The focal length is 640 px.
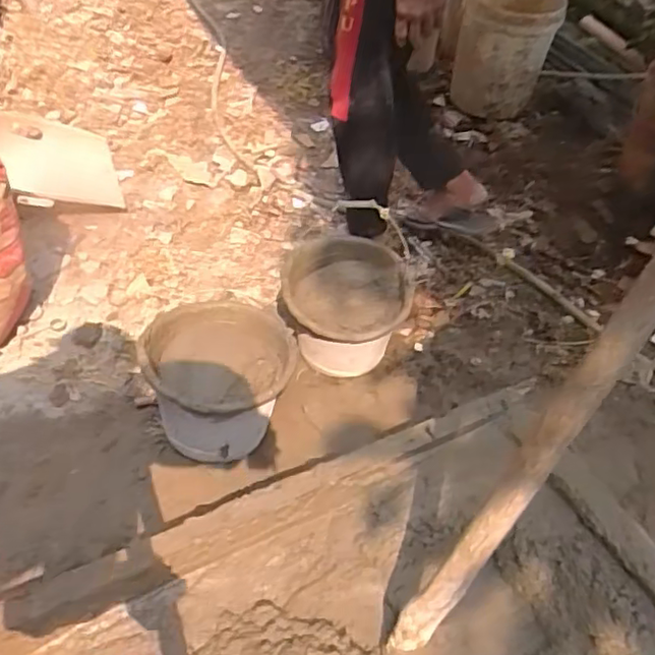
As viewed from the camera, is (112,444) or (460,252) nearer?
(112,444)

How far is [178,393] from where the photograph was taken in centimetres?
102.0

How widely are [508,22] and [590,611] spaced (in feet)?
5.72

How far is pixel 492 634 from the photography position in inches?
37.85

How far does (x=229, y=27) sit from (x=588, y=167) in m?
1.49

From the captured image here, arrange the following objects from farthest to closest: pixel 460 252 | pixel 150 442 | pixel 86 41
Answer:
pixel 86 41 → pixel 460 252 → pixel 150 442

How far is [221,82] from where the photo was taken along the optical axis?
2215 mm

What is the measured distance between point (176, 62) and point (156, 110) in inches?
10.29

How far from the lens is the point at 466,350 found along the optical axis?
145.4cm

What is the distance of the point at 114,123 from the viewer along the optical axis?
1987 millimetres

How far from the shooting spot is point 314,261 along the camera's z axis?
1.38 metres

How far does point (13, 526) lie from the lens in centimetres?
106.6

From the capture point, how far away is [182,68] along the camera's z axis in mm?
2214

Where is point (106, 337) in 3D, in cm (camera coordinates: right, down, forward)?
(-47.5, 2.1, 138.1)

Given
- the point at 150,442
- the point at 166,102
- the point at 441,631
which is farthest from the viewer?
the point at 166,102

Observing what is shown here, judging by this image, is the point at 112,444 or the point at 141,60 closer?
the point at 112,444

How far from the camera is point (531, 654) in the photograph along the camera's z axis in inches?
36.17

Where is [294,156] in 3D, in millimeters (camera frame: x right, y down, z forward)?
(-100, -519, 1948)

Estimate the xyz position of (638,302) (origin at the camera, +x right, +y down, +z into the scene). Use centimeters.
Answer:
(29.8, -2.4, 61.6)

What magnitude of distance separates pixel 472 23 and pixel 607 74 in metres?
0.61

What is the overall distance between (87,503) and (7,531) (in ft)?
0.42

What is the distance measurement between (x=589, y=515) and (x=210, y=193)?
1241mm

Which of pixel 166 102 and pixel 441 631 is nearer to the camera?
pixel 441 631
